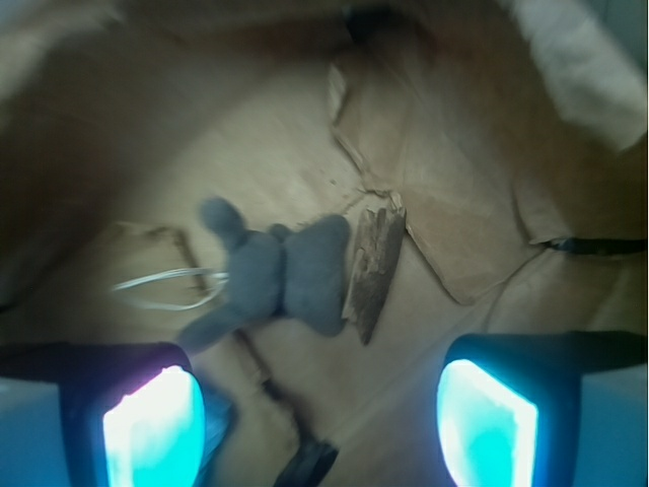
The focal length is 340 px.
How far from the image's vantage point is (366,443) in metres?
0.167

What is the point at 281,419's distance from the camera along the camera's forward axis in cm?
16.2

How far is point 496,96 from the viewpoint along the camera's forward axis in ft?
0.521

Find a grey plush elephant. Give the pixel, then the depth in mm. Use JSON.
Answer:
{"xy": [273, 277], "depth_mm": 144}

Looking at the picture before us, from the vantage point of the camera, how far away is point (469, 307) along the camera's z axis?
0.173 m

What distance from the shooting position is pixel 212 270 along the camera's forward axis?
169mm

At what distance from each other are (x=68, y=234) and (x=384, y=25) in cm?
19.5

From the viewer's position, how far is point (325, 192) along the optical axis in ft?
0.578

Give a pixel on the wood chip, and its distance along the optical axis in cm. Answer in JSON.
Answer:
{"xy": [373, 266], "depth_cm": 16.4}

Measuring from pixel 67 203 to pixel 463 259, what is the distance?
20.3 centimetres

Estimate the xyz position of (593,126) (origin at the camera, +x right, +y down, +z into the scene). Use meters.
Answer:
(0.081, -0.035, 0.087)

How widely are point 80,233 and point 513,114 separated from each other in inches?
8.86

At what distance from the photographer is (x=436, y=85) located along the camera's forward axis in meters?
0.173

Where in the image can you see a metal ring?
(167,287)

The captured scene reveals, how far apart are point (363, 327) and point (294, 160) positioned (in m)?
0.093

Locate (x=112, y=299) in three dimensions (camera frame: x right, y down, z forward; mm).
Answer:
(-99, 26, 165)

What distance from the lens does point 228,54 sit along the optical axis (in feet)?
0.520
